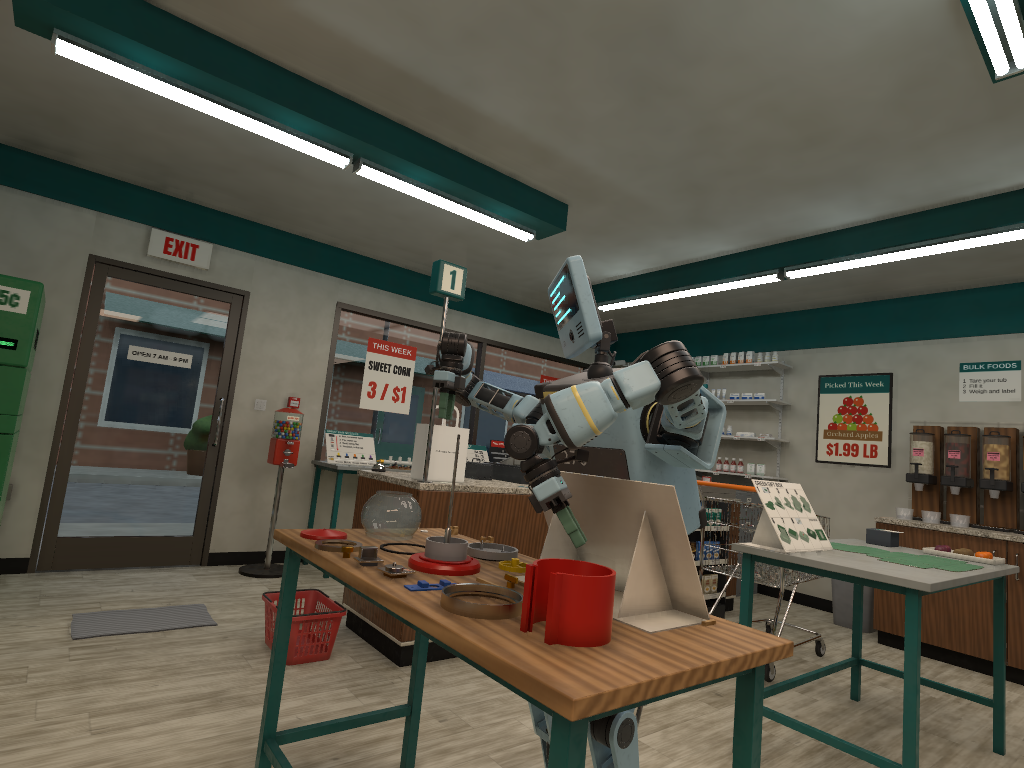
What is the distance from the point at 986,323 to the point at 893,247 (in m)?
1.637

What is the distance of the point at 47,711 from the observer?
2.024 meters

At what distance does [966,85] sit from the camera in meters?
2.241

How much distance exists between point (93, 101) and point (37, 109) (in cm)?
43.6

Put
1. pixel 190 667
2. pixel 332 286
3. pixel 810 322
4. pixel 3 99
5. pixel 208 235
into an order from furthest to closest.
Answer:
pixel 810 322
pixel 332 286
pixel 208 235
pixel 3 99
pixel 190 667

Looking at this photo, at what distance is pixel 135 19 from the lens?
7.263 feet

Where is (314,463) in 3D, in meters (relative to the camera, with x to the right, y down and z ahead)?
(-1.622, 0.653, 4.683)

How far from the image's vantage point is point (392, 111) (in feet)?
9.246

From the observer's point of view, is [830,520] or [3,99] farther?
[830,520]

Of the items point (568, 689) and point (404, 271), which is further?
point (404, 271)

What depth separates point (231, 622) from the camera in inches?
122.74

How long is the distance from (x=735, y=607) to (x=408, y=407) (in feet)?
10.905

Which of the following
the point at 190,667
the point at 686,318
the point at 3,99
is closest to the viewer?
the point at 190,667

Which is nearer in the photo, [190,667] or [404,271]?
[190,667]

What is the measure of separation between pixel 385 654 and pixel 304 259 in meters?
3.266

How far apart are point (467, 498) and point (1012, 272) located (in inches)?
162.87

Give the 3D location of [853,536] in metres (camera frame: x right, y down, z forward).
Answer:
(2.867, 1.280, 4.787)

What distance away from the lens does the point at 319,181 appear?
3.690m

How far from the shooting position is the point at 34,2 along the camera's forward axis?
2.056 meters

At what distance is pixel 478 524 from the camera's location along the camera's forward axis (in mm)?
3030

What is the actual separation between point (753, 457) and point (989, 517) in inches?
72.94

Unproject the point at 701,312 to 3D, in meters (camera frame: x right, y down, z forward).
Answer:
(1.940, -0.732, 5.836)

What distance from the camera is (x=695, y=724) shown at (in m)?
2.446
